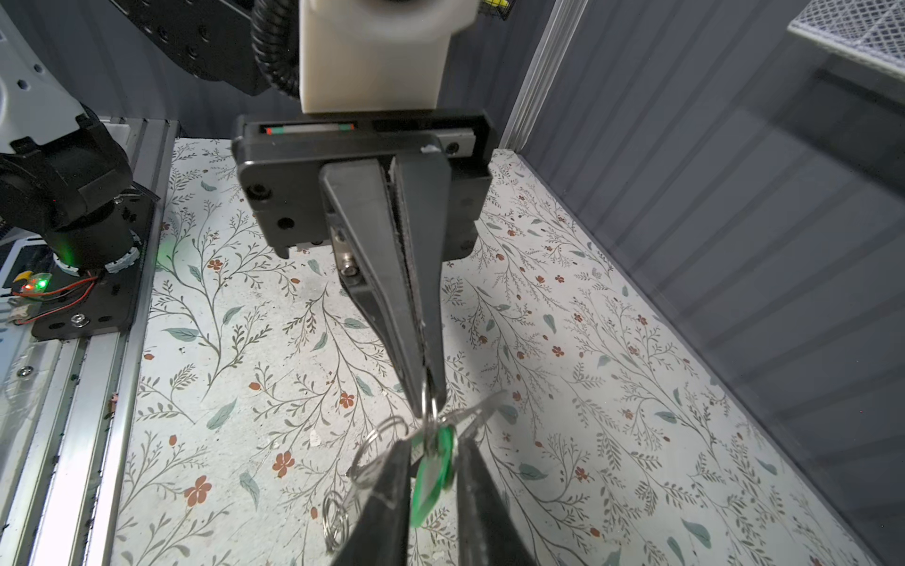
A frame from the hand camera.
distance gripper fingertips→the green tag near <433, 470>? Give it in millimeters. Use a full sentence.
From the end effector fingertips to the green tag near <433, 470> it is 4mm.
